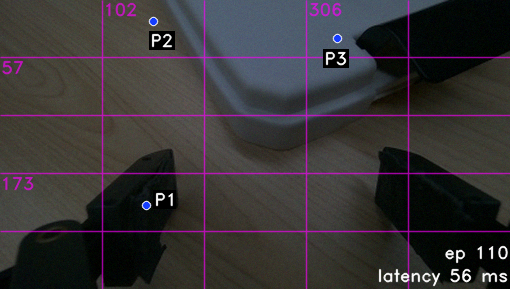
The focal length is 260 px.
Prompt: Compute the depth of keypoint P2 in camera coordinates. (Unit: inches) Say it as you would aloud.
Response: six inches

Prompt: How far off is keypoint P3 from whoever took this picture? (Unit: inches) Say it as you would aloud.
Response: four inches

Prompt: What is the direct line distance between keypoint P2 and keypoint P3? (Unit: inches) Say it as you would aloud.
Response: four inches

